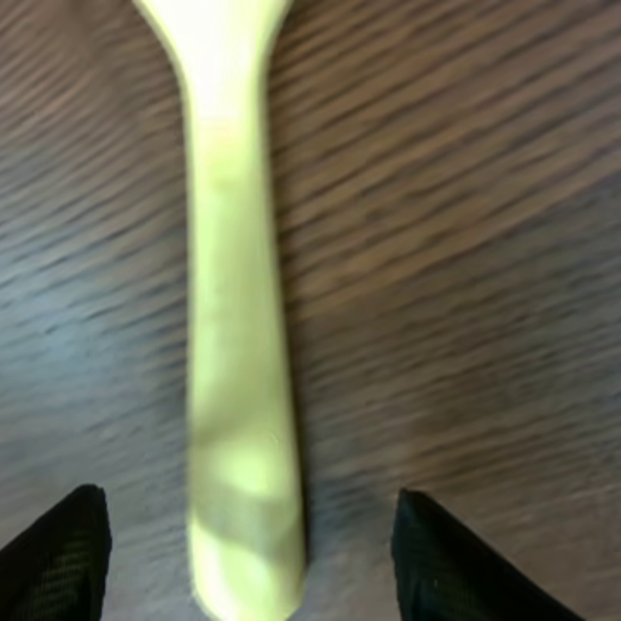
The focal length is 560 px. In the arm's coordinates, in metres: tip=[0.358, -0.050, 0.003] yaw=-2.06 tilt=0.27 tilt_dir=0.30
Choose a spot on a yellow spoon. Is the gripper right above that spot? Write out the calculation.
Yellow spoon: pixel (245, 526)
Spot straight below the gripper: (255, 493)
Error right in the picture: about -0.002 m
Error up in the picture: about -0.007 m
Picture right, in the arm's axes = (cos(yaw), sin(yaw)) = (cos(-2.06), sin(-2.06)) = (-0.470, -0.883)
Picture up, in the arm's axes = (-sin(yaw), cos(yaw)) = (0.883, -0.470)
Move = error right * picture right + error up * picture up = -0.002 * (-0.470, -0.883) + (-0.007) * (0.883, -0.470) = (-0.005, 0.005) m
Target = tip + move = (0.358, -0.050) + (-0.005, 0.005) = (0.353, -0.045) m
Length of the move = sqrt((-0.005)^2 + 0.005^2) = 0.007 m
Lined up (within 0.02 m)? 0.007 < 0.02, so yes
